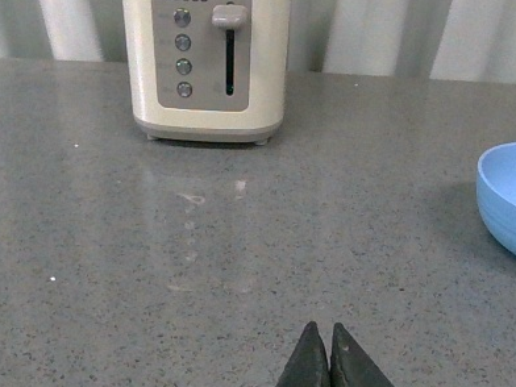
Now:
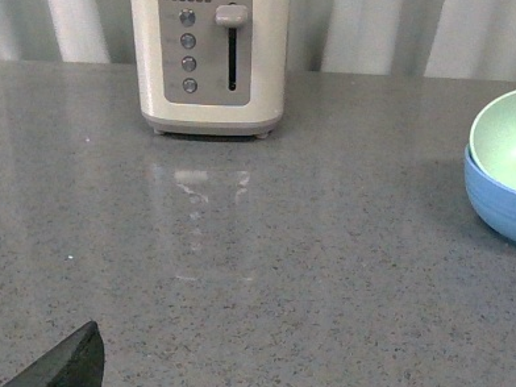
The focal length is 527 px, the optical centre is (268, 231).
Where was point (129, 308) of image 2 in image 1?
[114, 339]
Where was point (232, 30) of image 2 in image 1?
[230, 32]
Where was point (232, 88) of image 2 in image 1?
[229, 93]
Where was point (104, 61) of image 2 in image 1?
[97, 59]
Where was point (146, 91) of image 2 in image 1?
[139, 95]
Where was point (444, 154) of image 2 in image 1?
[452, 164]
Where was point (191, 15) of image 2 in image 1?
[186, 15]
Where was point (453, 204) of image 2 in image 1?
[463, 220]
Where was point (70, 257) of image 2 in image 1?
[52, 278]
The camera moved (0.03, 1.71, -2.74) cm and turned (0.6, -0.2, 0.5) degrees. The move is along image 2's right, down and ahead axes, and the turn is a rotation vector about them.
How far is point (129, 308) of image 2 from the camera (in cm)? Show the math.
Match in image 1: (114, 339)
Lens distortion: small
Corrected for the turn = (114, 339) rotated by (-0.6, 0.2, -0.5) degrees = (117, 346)
Shift in y = 346 - 308 = 38 px
Pixels from centre = 346 - 231 = 115 px
Depth = (focal length × move down - pixels from centre × move ahead) / shift = (527 × 1.71 - 115 × (-2.74)) / 38 = (901.17 - (-315.1)) / 38 = 1216.27 / 38 = 32.0 cm
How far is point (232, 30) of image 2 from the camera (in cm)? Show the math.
Match in image 1: (230, 32)
Lens distortion: small
Corrected for the turn = (230, 32) rotated by (-0.6, 0.2, -0.5) degrees = (230, 39)
Shift in y = 39 - 30 = 9 px, too small to triangulate
Estimated depth ≈ 47.1 cm
